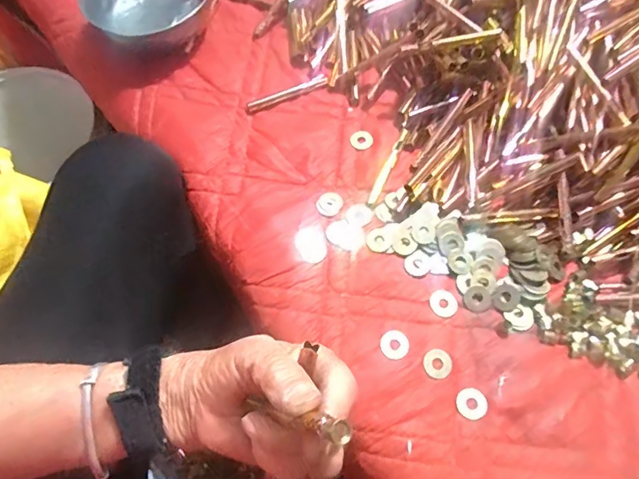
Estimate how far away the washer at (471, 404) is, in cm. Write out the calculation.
Opposite edges: (472, 387), (472, 420)
True size ≈ 2.5 cm
Size in the image = 420 − 387 = 33 px
Focal length ≈ 480 px
Depth = focal length × true size / size in the image = 480 × 2.5 / 33 = 36.4 cm
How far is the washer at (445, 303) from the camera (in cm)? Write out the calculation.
Opposite edges: (429, 303), (458, 303)
True size ≈ 2.4 cm
Size in the image = 458 − 429 = 29 px
Depth = focal length × true size / size in the image = 480 × 2.4 / 29 = 39.7 cm
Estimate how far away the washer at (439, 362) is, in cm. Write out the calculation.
Opposite edges: (437, 348), (437, 379)
True size ≈ 2.4 cm
Size in the image = 379 − 348 = 31 px
Depth = focal length × true size / size in the image = 480 × 2.4 / 31 = 37.2 cm
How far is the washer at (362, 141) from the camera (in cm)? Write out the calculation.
Opposite edges: (349, 140), (373, 140)
True size ≈ 2.4 cm
Size in the image = 373 − 349 = 24 px
Depth = focal length × true size / size in the image = 480 × 2.4 / 24 = 48.0 cm
